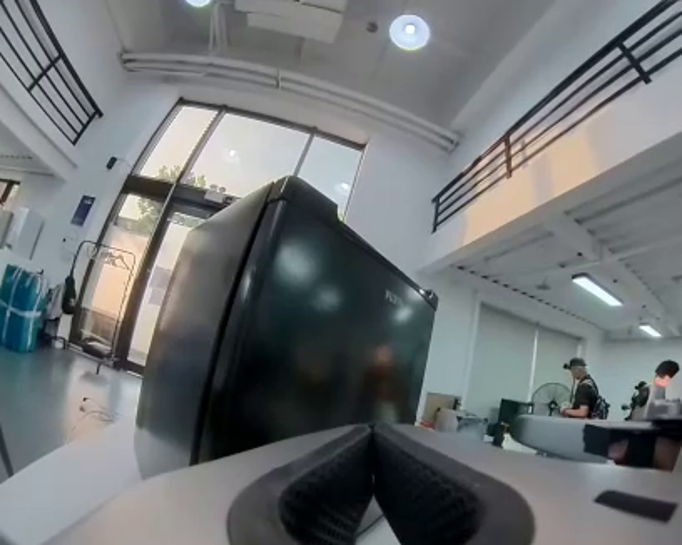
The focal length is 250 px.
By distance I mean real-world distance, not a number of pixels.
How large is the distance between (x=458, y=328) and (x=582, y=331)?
3.362 meters

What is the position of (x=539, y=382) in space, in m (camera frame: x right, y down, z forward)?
(3.647, 1.972, 3.538)

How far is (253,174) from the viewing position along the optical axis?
379.2cm

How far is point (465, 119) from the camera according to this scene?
11.294 feet

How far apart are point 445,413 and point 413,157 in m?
4.032

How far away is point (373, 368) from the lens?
13.72 inches

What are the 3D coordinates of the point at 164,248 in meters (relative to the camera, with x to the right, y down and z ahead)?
(-2.495, -0.387, 3.276)

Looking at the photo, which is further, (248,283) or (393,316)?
(393,316)

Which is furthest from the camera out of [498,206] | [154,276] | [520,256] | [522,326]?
[522,326]

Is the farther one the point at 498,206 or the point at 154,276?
the point at 154,276

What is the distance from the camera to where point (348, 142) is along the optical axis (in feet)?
13.781

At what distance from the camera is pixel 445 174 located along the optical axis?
3990mm

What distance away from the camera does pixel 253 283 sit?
0.234 metres

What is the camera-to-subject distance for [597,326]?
383.6cm

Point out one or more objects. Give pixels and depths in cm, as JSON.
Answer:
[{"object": "fridge", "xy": [283, 328], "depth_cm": 24.9}]

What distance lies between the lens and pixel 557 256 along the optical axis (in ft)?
7.712

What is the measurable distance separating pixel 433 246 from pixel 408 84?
10.652ft

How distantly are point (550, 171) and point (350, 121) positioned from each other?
131.07 inches
